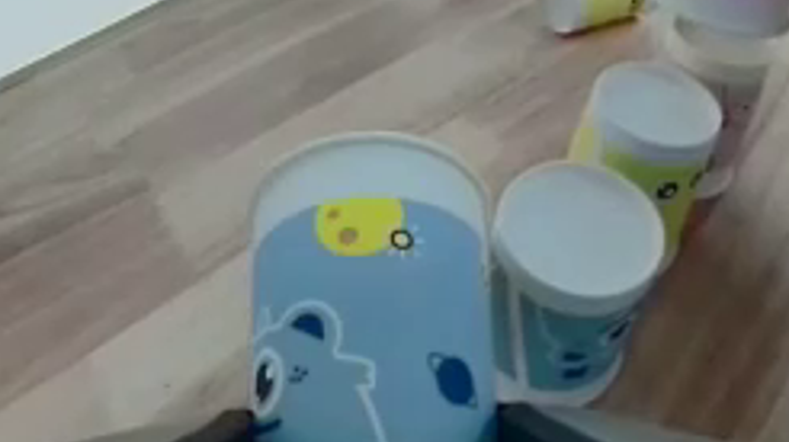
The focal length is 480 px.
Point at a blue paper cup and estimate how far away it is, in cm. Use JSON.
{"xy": [373, 395], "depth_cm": 8.4}
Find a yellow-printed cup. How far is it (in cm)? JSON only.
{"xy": [652, 123], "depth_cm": 17.0}
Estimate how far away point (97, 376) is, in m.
0.211
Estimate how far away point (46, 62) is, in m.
0.444
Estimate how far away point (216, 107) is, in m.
0.347
